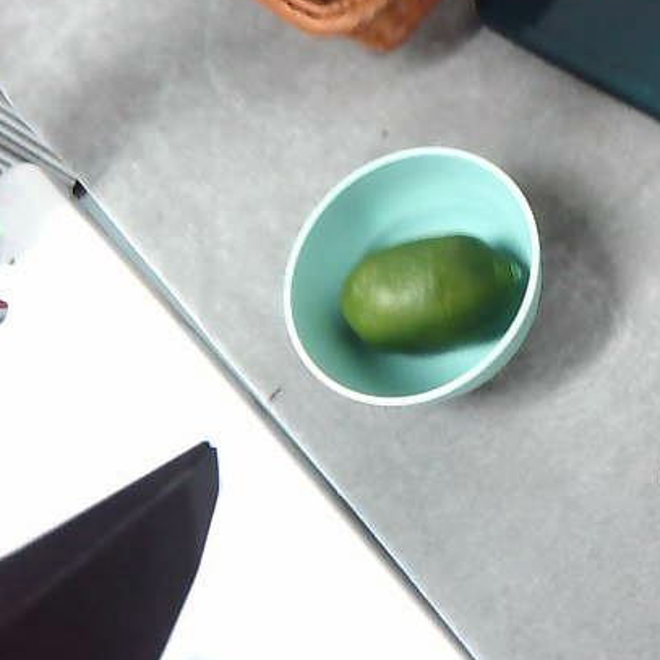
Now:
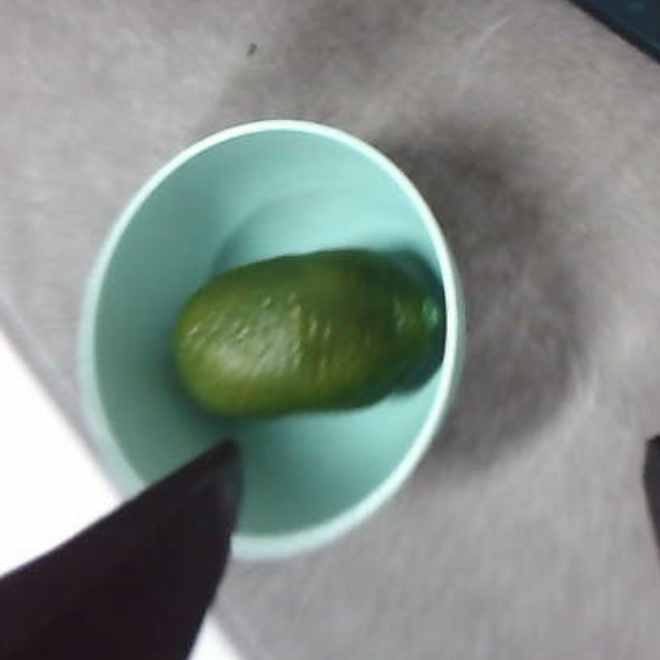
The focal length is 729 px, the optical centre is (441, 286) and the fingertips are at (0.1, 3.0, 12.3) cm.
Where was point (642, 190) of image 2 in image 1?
[656, 200]
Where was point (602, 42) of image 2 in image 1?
[625, 114]
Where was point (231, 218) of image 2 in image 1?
[375, 227]
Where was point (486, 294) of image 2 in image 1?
[550, 272]
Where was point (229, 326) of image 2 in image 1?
[385, 276]
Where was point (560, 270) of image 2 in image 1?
[602, 254]
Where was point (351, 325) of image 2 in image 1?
[466, 270]
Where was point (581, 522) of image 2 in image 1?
[624, 418]
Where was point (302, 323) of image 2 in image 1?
[434, 269]
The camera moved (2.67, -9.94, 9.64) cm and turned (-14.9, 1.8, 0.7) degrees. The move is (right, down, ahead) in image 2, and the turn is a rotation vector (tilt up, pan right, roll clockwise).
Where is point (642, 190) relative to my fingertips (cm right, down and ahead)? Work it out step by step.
Match in image 1: (656, 200)
Lens distortion: small
Without the rotation = (656, 200) rotated by (14.9, -1.8, -0.7) degrees = (643, -4)
Disparity in y = -4 - 190 = -194 px
Pixels from centre = -4 - 286 = -290 px
Depth = (focal length * move down - pixels from centre * move ahead) / disparity = (729 * (-9.94) - (-290) * 9.64) / (-194) = (-7246.26 - (-2795.6)) / (-194) = -4450.66 / (-194) = 22.9 cm
Right of the camera = (x - centre x) * depth / focal length = (642 - 441) * 22.9 / 729 = 6.3 cm
Down from the camera = (y - centre y) * depth / focal length = (190 - 286) * 22.9 / 729 = -3.0 cm
Offset = (right, down, depth) - fingertips = (6.3, -3.0, 22.9) - (0.1, 3.0, 12.3) = (6.2, -6.0, 10.6) cm
Is that point where the fingertips would close? no
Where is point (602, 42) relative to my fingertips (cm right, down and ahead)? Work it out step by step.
Match in image 1: (625, 114)
Lens distortion: small
Without the rotation = (625, 114) rotated by (14.9, -1.8, -0.7) degrees = (615, -105)
Disparity in y = -105 - 42 = -147 px
Pixels from centre = -105 - 286 = -391 px
Depth = (focal length * move down - pixels from centre * move ahead) / disparity = (729 * (-9.94) - (-391) * 9.64) / (-147) = (-7246.26 - (-3769.24)) / (-147) = -3477.02 / (-147) = 23.7 cm
Right of the camera = (x - centre x) * depth / focal length = (602 - 441) * 23.7 / 729 = 5.2 cm
Down from the camera = (y - centre y) * depth / focal length = (42 - 286) * 23.7 / 729 = -7.9 cm
Offset = (right, down, depth) - fingertips = (5.2, -7.9, 23.7) - (0.1, 3.0, 12.3) = (5.1, -10.9, 11.4) cm
Is that point where the fingertips would close? no
